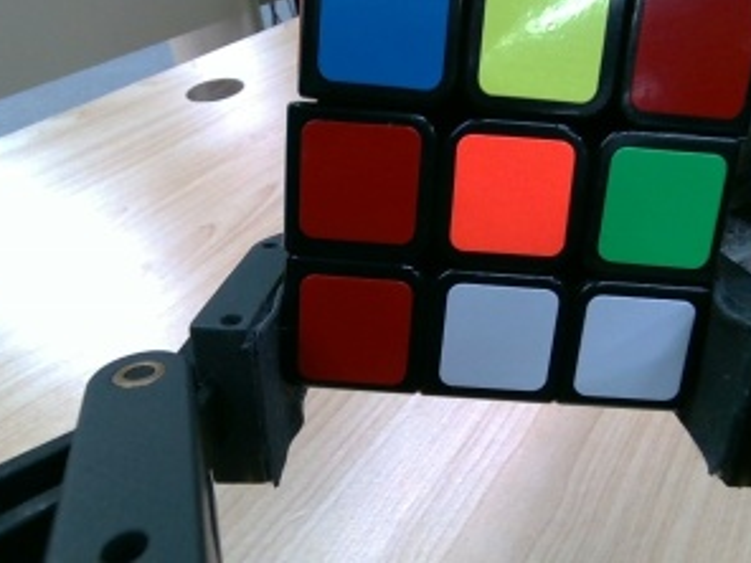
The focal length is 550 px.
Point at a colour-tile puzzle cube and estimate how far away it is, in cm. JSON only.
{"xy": [521, 120], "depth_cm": 7.6}
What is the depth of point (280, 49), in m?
0.54
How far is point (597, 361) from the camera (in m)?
0.08
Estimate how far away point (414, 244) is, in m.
0.08
